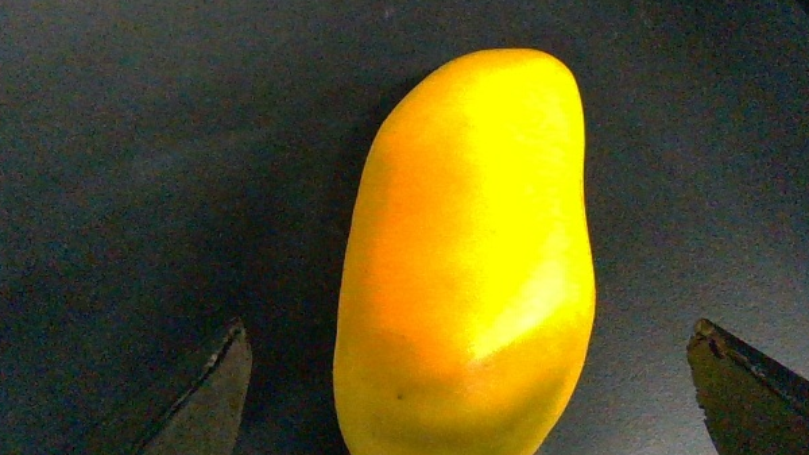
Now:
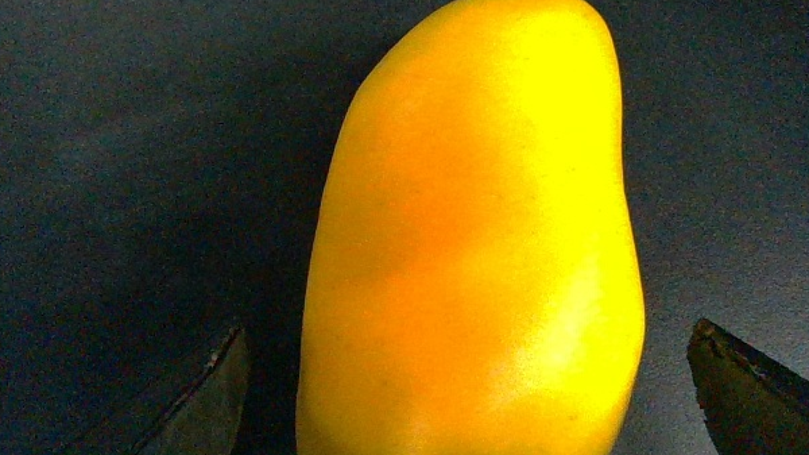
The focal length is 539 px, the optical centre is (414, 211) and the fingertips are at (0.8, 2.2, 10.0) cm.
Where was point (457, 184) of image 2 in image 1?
[455, 199]
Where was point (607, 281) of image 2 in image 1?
[568, 271]
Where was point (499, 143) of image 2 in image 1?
[487, 169]
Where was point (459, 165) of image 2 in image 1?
[456, 186]
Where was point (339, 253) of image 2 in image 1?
[366, 251]
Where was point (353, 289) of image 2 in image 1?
[377, 277]
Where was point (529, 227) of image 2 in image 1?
[509, 230]
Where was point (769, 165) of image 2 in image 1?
[713, 187]
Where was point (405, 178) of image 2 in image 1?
[415, 196]
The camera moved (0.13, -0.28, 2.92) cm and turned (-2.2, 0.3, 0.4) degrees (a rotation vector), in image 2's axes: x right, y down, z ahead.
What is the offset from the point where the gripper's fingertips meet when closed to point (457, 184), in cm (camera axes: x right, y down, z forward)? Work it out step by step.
Match in image 1: (455, 199)
Lens distortion: small
Corrected for the turn = (455, 199) rotated by (2.2, -0.3, -0.4) degrees = (452, 178)
Shift in y = 178 - 184 = -6 px, too small to triangulate
Depth: about 8.3 cm
Right of the camera = (x - centre x) * depth / focal length = (457 - 414) * 8.3 / 539 = 0.7 cm
Down from the camera = (y - centre y) * depth / focal length = (184 - 211) * 8.3 / 539 = -0.4 cm
Offset = (right, down, depth) - fingertips = (0.7, -0.4, 8.3) - (0.8, 2.2, 10.0) = (-0.1, -2.6, -1.7) cm
Between the fingers? no
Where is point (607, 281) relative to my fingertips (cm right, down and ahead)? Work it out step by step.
Match in image 1: (568, 271)
Lens distortion: small
Corrected for the turn = (568, 271) rotated by (2.2, -0.3, -0.4) degrees = (565, 249)
Shift in x = 565 - 607 = -42 px
Pixels from centre = 565 - 414 = 151 px
Depth = (focal length * move right - pixels from centre * move ahead) / shift = (539 * 0.13 - 151 * 2.92) / (-42) = (70.07 - 440.92) / (-42) = -370.85 / (-42) = 8.8 cm
Right of the camera = (x - centre x) * depth / focal length = (607 - 414) * 8.8 / 539 = 3.2 cm
Down from the camera = (y - centre y) * depth / focal length = (281 - 211) * 8.8 / 539 = 1.1 cm
Offset = (right, down, depth) - fingertips = (3.2, 1.1, 8.8) - (0.8, 2.2, 10.0) = (2.4, -1.1, -1.2) cm
Between the fingers? maybe
